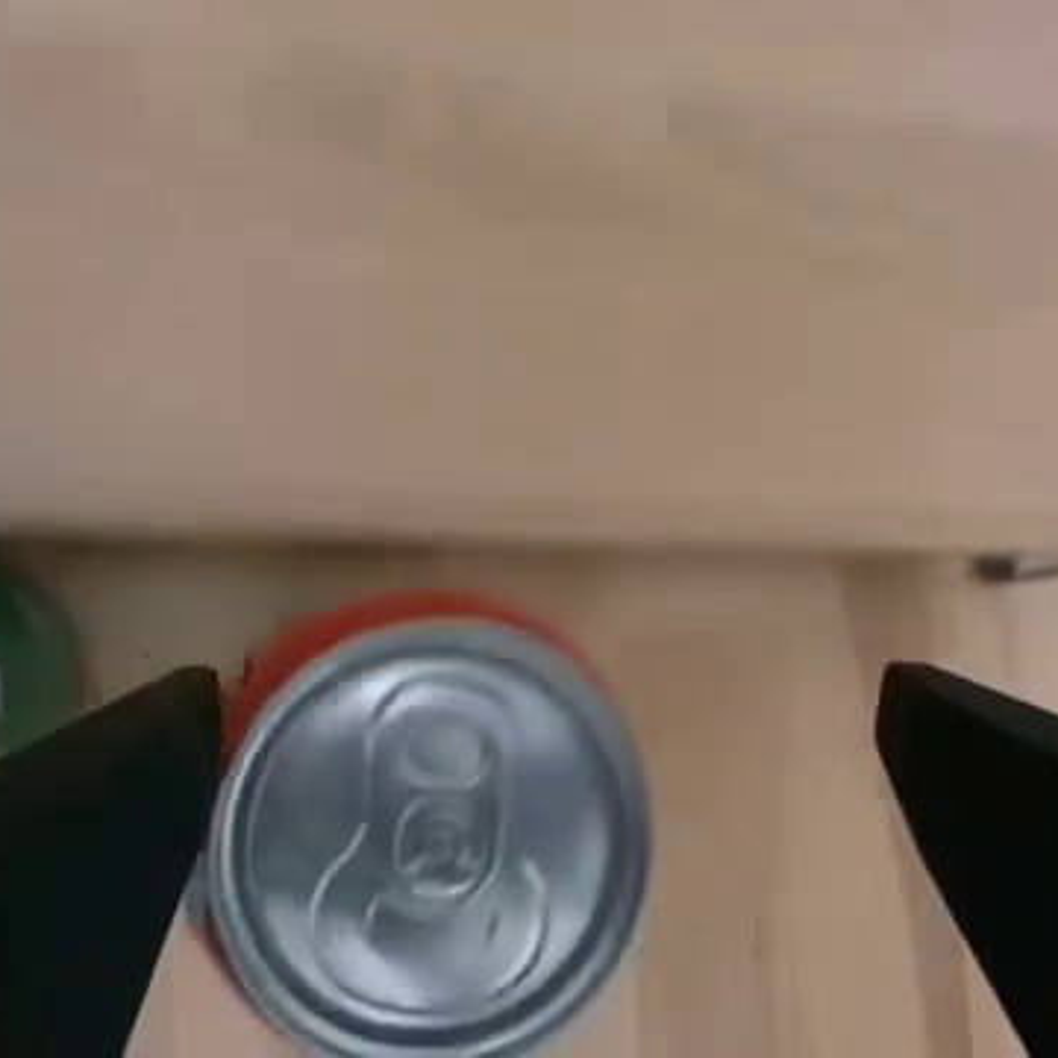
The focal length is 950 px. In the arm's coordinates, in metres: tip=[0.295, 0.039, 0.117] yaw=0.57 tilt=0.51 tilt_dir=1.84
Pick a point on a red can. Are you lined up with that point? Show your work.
Red can: at (427, 824)
Spot straight below the gripper: (539, 693)
Error right in the picture ≈ -0.014 m
Error up in the picture ≈ -0.016 m
Picture right, in the arm's axes = (cos(yaw), sin(yaw)) = (cos(0.57), sin(0.57)) = (0.842, 0.540)
Picture up, in the arm's axes = (-sin(yaw), cos(yaw)) = (-0.540, 0.842)
Move = error right × picture right + error up × picture up = -0.014 × (0.842, 0.540) + (-0.016) × (-0.540, 0.842) = (-0.003, -0.021) m
Goal = tip + move = (0.295, 0.039) + (-0.003, -0.021) = (0.292, 0.018) m
Length of the move = √((-0.003)² + (-0.021)²) = 0.021 m
Lined up (within 0.02 m)? 0.021 ≥ 0.02, so no
